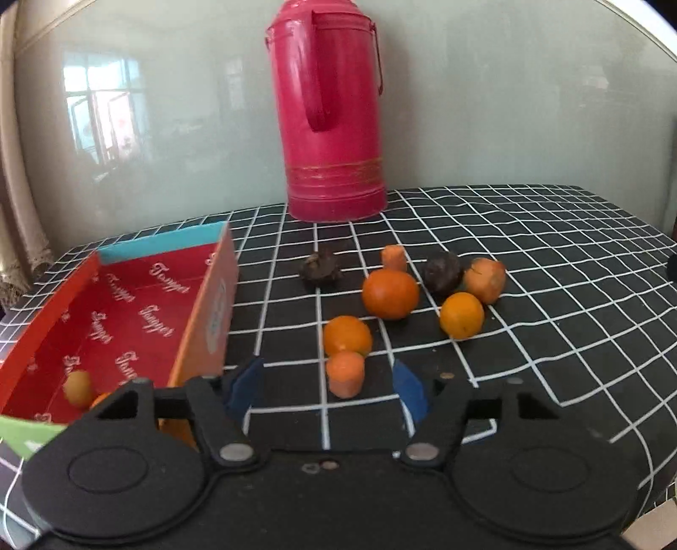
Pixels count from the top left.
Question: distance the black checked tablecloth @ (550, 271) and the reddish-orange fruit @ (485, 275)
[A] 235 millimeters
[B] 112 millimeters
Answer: [B]

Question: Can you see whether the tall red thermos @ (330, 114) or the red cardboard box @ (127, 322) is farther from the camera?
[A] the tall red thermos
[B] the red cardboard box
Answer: [A]

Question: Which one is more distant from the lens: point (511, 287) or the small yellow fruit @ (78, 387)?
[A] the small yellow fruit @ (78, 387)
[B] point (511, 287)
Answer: [B]

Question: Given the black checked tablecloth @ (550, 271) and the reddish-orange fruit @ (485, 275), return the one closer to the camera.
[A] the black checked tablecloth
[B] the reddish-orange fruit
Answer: [B]

